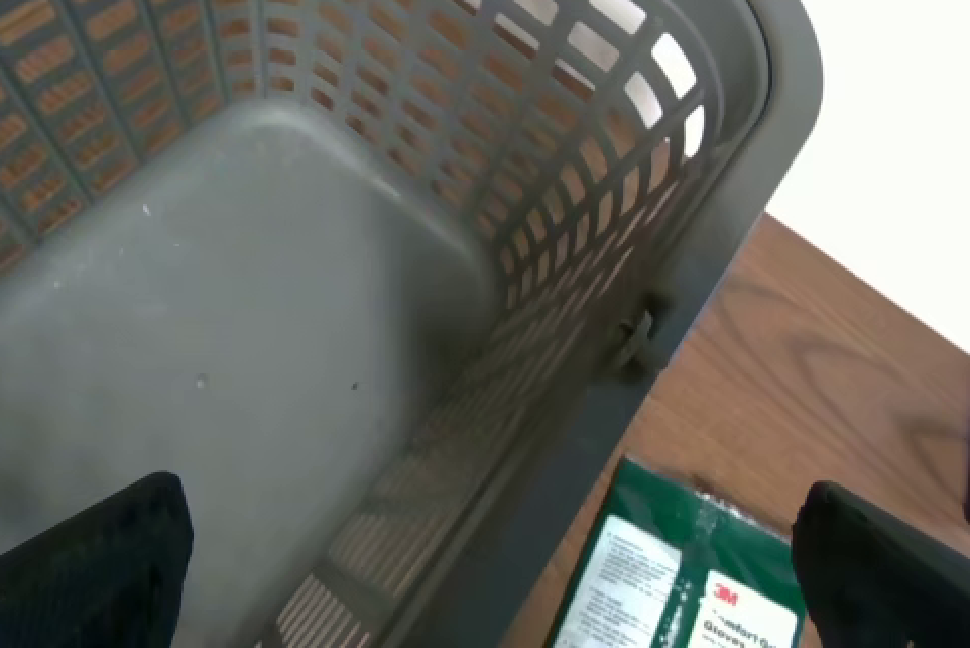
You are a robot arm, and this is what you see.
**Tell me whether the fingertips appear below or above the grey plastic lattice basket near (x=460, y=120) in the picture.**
below

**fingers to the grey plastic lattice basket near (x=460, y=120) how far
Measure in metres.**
approx 0.320 m

